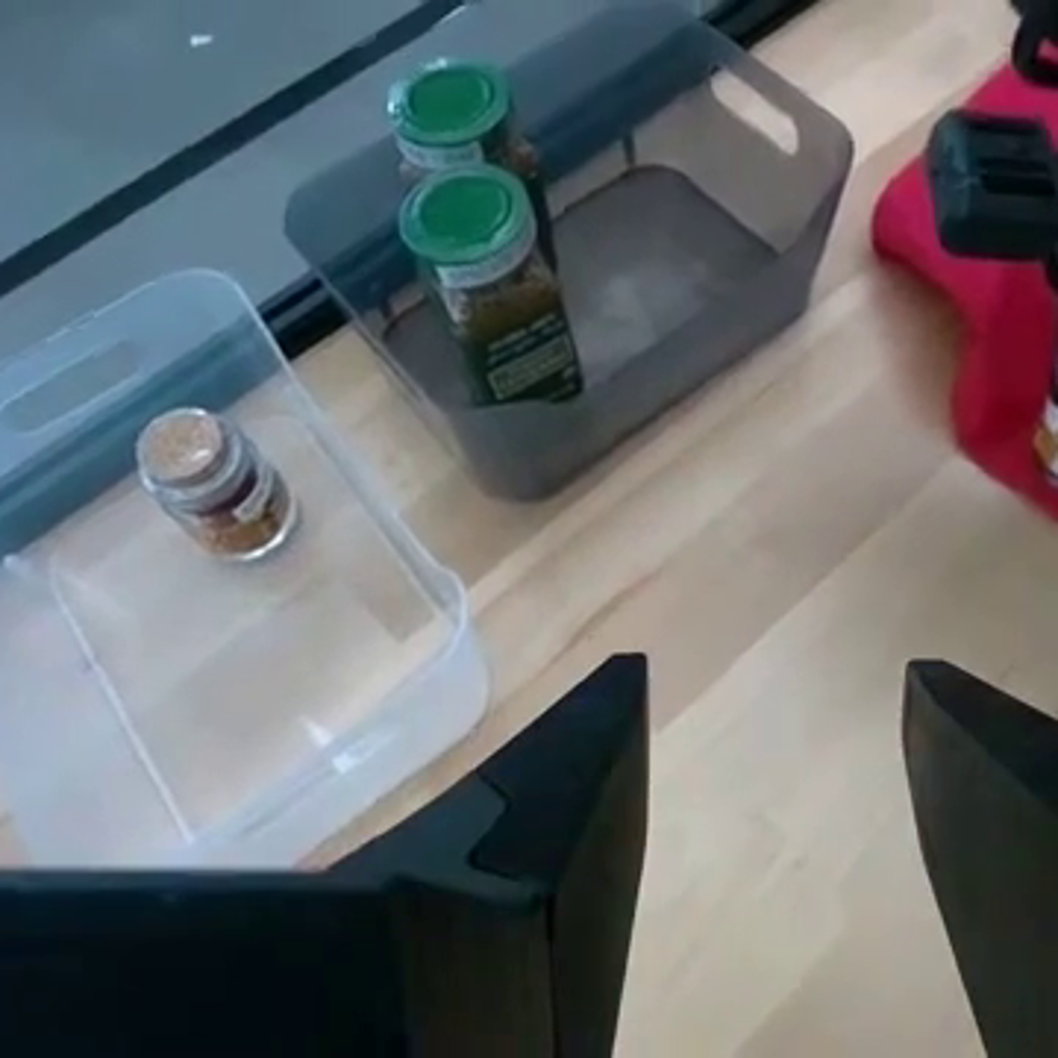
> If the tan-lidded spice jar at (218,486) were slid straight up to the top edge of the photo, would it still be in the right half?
no
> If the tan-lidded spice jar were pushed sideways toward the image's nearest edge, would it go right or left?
left
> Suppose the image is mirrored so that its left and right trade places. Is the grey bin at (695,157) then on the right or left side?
left
